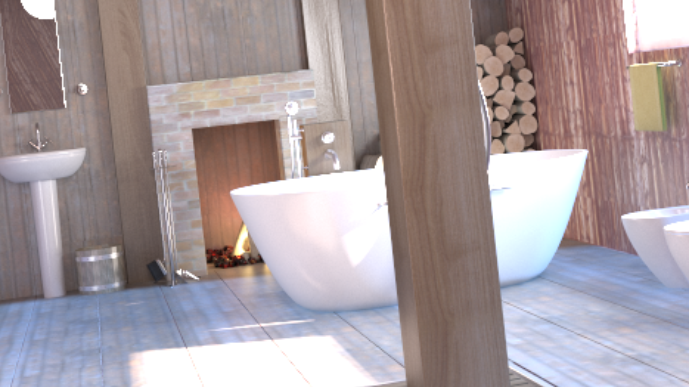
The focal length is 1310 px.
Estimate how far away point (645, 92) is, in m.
7.00
